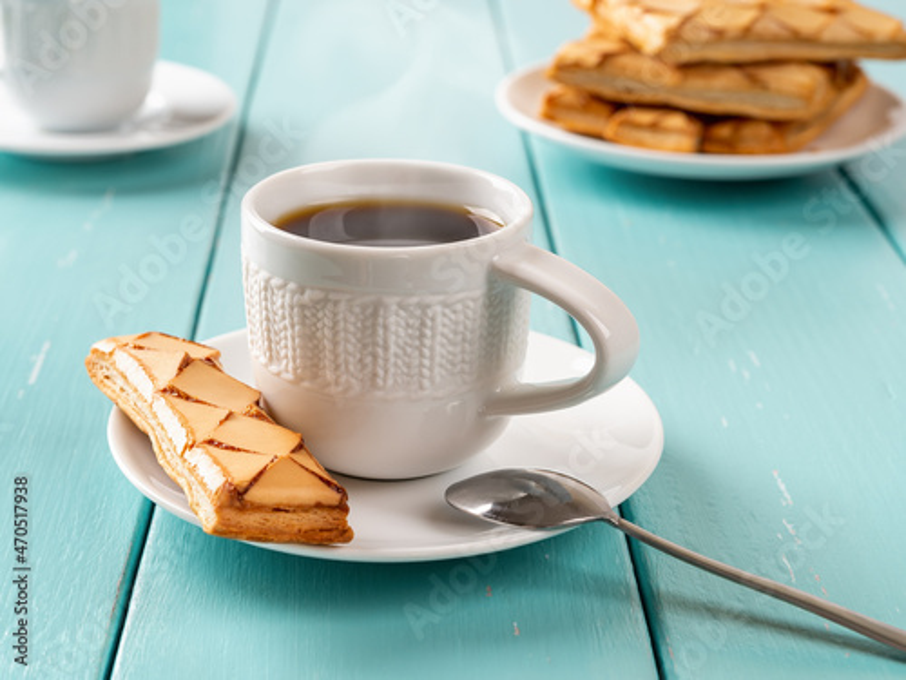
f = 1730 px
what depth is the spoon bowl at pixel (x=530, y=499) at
The depth is 18.0in.
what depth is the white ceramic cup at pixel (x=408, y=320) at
The depth is 17.6in.
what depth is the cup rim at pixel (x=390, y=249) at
The depth is 17.4in.
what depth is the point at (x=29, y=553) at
The depth is 18.1in.
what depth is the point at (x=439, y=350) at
The depth is 17.9in.
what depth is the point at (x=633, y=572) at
The depth is 18.0in.
